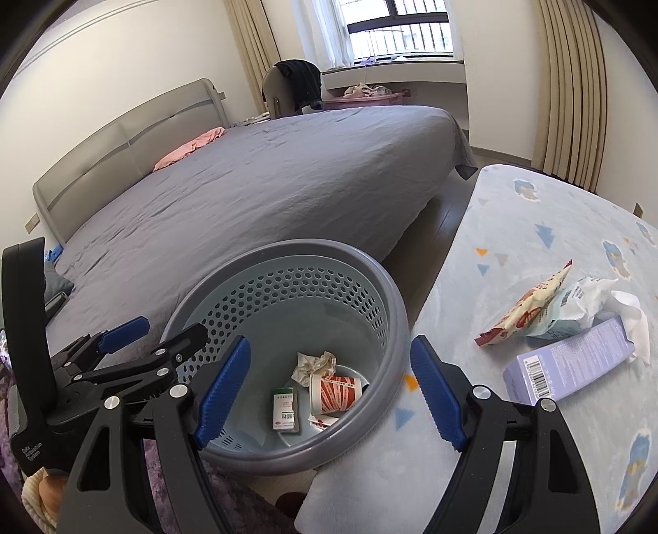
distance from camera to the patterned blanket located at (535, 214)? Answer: 0.284 m.
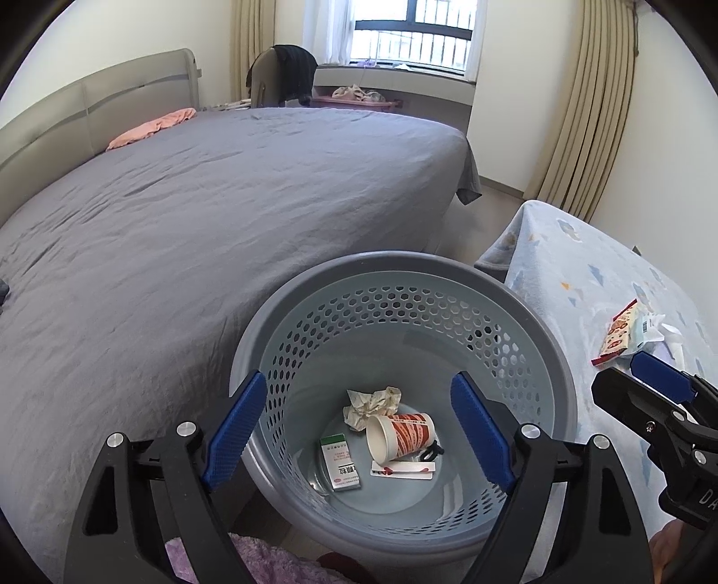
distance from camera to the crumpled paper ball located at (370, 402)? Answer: 0.376 m.
